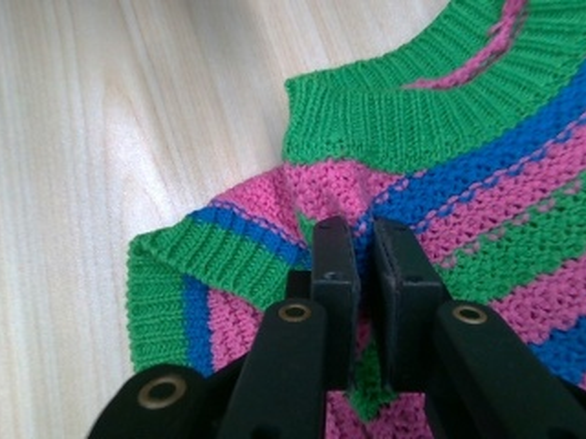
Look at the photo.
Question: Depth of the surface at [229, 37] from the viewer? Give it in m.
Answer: I'd estimate 0.152 metres.

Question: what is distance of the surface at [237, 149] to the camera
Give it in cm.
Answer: I'd estimate 14.0 centimetres.

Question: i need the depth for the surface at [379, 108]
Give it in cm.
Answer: The surface at [379, 108] sits about 10.1 centimetres away.

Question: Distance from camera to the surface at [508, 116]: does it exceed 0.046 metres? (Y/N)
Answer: Y

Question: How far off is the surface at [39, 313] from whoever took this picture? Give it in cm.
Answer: 13.4 centimetres or so.

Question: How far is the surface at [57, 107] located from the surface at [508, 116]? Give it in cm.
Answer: Just about 15.2 centimetres.

